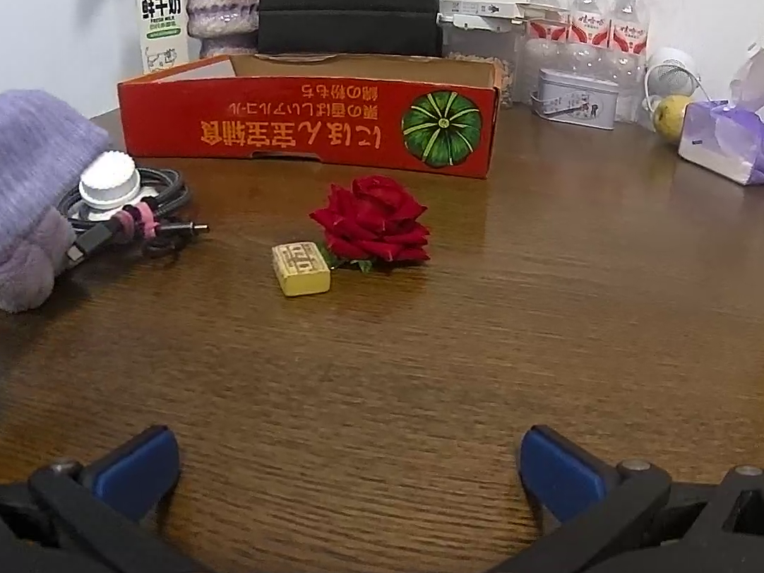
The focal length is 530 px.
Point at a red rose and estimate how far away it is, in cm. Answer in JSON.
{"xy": [371, 222], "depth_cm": 24.8}
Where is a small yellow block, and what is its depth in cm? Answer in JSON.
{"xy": [301, 267], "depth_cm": 23.9}
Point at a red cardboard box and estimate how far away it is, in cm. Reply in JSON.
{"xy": [368, 111], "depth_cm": 37.6}
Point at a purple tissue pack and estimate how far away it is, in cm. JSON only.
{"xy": [724, 139], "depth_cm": 45.4}
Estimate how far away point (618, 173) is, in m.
0.428
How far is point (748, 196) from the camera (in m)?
0.415
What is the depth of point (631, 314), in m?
0.229
